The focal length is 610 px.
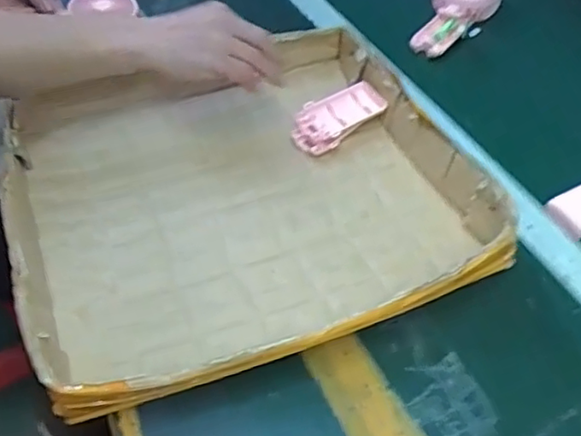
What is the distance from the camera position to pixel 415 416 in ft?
1.565

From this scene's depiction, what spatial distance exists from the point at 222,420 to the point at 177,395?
0.039 m

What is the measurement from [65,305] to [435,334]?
1.039ft

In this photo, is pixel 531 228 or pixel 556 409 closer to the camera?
pixel 556 409

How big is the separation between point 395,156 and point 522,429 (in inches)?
12.42

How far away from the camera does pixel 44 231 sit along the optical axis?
58.6cm

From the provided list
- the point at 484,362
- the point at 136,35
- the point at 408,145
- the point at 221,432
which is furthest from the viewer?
the point at 408,145

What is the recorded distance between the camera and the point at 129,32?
597 millimetres

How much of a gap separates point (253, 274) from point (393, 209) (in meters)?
0.167

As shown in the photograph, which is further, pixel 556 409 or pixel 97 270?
pixel 97 270

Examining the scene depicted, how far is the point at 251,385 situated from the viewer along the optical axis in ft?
1.581

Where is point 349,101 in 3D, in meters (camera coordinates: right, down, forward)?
(0.065, -0.131, 0.697)

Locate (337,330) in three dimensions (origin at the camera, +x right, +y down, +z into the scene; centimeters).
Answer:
(3.5, 8.5, 47.2)

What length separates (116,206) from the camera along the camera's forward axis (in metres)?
0.609

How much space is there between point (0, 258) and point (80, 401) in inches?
23.73

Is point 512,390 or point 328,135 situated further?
point 328,135

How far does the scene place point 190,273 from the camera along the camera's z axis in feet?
1.814

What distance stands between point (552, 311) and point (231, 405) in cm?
28.5

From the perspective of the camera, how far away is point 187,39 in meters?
0.585

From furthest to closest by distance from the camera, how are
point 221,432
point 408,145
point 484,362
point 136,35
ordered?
1. point 408,145
2. point 136,35
3. point 484,362
4. point 221,432

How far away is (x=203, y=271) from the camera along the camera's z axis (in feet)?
1.824

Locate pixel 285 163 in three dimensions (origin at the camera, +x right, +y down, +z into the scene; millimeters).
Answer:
(-6, -59, 673)

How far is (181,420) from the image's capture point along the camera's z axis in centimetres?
46.4
